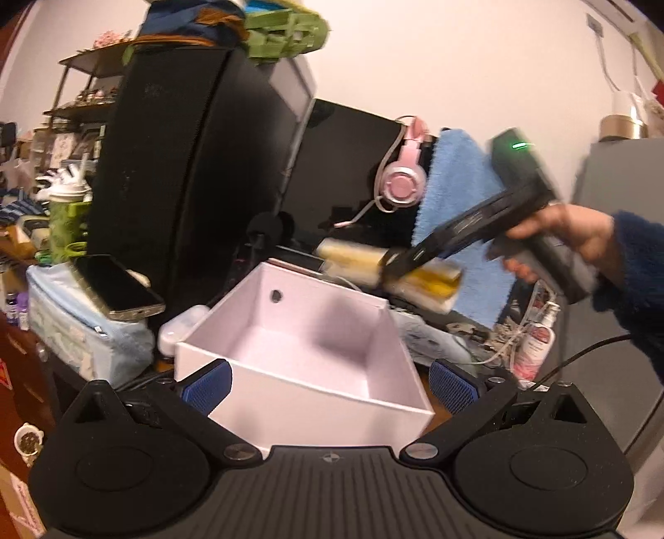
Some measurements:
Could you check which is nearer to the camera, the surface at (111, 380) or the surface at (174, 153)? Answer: The surface at (111, 380) is closest.
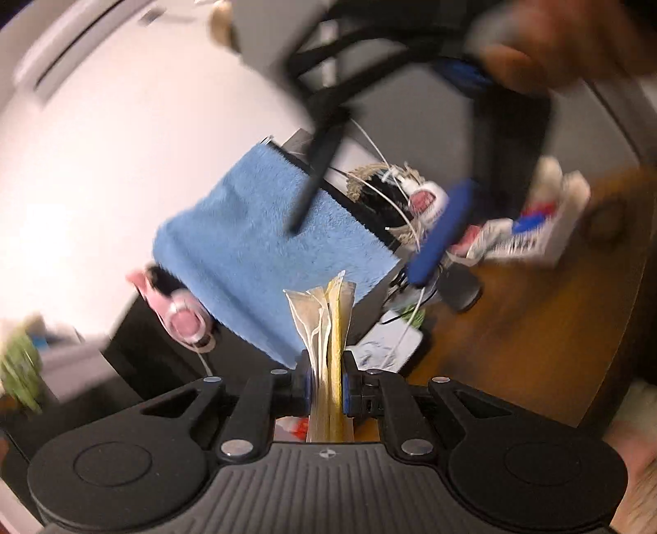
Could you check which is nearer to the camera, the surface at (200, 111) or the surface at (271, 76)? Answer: The surface at (271, 76) is closest.
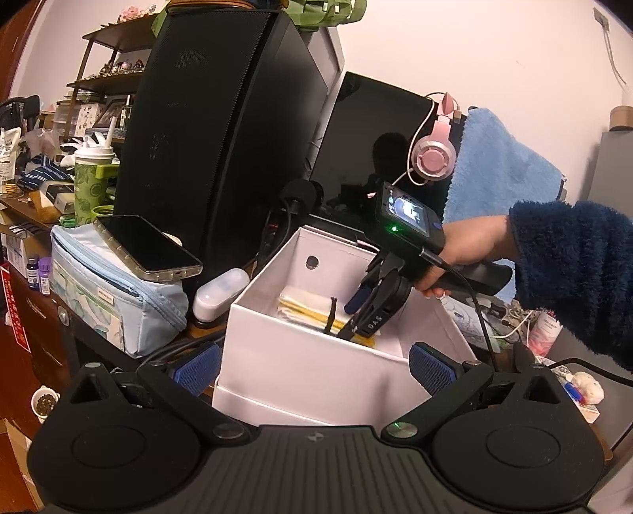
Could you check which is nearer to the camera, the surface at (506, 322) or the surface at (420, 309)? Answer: The surface at (420, 309) is closest.
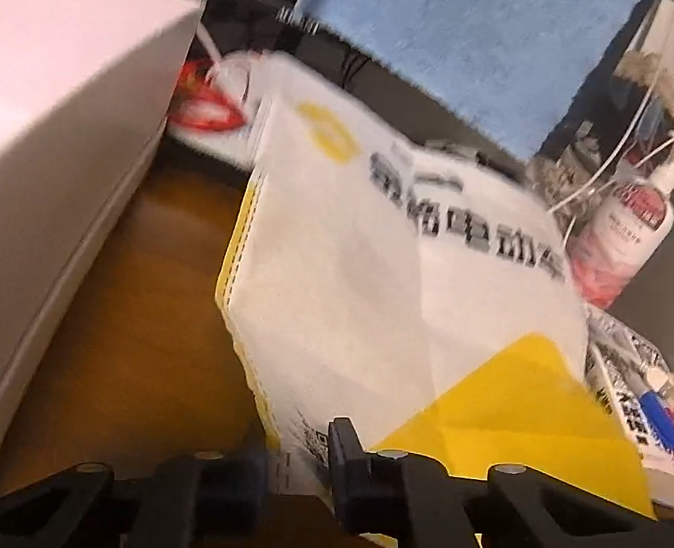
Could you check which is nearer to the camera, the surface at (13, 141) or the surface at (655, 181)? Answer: The surface at (13, 141) is closest.
